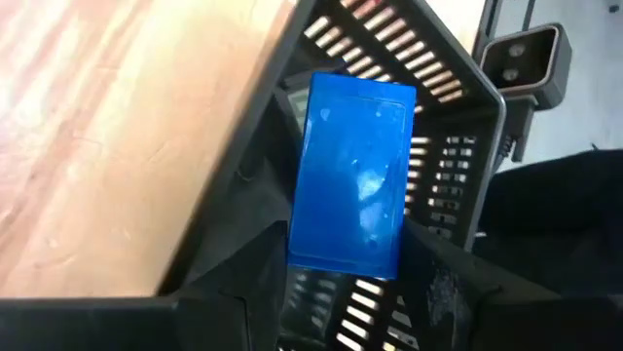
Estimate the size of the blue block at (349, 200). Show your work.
Real span ≈ 6.3 cm
Edges: (340, 271), (366, 80)
Span in the image = √((366 - 340)² + (271 - 80)²) = 193 px
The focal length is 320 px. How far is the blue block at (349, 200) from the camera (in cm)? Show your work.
Distance from the camera = focal length × real span / span in the image = 320 × 6.3 / 193 = 10.4 cm
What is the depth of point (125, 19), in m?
0.12
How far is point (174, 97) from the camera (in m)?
0.13
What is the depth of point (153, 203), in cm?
12.4
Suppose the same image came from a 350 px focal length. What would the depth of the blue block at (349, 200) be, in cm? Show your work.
Distance from the camera = focal length × real span / span in the image = 350 × 6.3 / 193 = 11.4 cm
